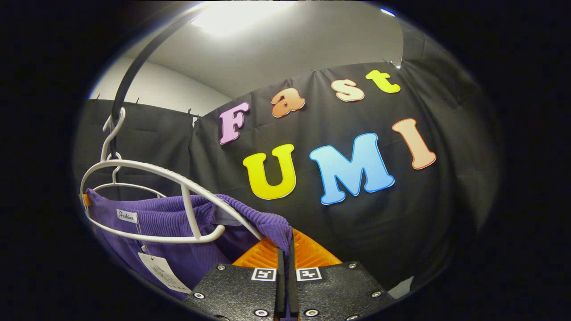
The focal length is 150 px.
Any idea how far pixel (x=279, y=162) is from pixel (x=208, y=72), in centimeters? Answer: I'd say 217.2 centimeters.
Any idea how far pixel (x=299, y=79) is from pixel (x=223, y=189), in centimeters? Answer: I'd say 101.1 centimeters.
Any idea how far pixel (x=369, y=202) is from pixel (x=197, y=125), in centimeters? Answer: I'd say 141.8 centimeters.
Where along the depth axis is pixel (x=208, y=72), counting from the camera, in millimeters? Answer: Roughly 1564 millimeters from the viewpoint.
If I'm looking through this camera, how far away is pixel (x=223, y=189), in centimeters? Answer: 82.7 centimeters from the camera.
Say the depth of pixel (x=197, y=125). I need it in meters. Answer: Close to 1.086 meters.
